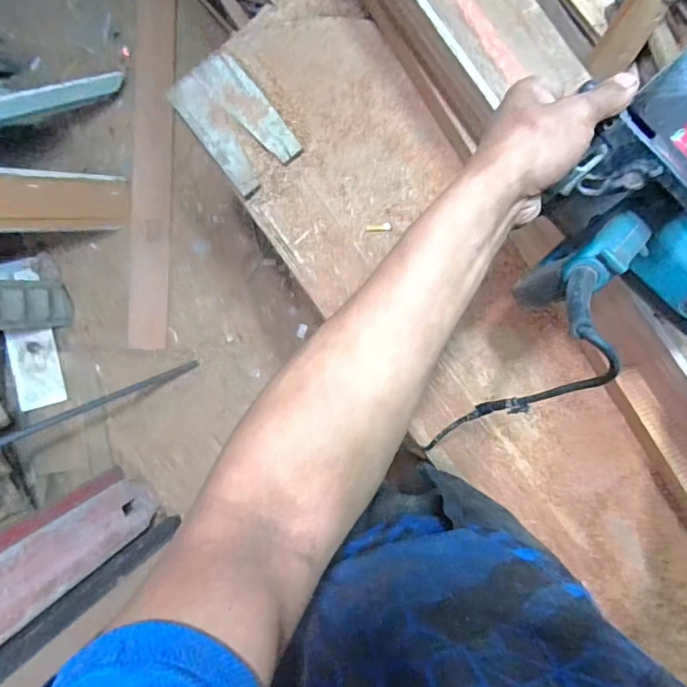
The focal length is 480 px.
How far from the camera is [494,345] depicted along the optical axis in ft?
2.301

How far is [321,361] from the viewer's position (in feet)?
0.901

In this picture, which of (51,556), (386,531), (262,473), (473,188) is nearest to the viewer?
(262,473)

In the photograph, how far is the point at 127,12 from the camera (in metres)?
1.247

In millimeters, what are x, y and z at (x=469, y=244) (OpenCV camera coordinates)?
(76, -60, 289)

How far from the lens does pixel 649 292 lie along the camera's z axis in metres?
0.424

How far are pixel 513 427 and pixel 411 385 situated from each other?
466mm

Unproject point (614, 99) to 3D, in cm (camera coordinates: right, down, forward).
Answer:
(17.3, -15.6, 30.5)

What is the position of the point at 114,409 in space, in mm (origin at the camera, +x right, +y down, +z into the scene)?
(-671, 192, 1386)

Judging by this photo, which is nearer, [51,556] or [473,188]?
[473,188]

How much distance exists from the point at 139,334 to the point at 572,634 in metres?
1.302

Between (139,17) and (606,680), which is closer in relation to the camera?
(606,680)

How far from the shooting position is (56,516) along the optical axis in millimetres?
1097

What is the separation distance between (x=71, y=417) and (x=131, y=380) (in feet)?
0.682

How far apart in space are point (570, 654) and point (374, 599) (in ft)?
0.412

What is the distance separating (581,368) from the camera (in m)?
0.674

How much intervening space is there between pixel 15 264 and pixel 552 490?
1.537 metres

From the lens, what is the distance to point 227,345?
4.431 ft

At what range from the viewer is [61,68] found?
4.372 feet

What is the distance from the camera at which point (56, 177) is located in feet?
3.828

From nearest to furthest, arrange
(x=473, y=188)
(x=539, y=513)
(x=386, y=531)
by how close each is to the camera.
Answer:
(x=473, y=188) < (x=386, y=531) < (x=539, y=513)

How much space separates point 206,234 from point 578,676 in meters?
1.266

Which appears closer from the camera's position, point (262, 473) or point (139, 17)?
point (262, 473)
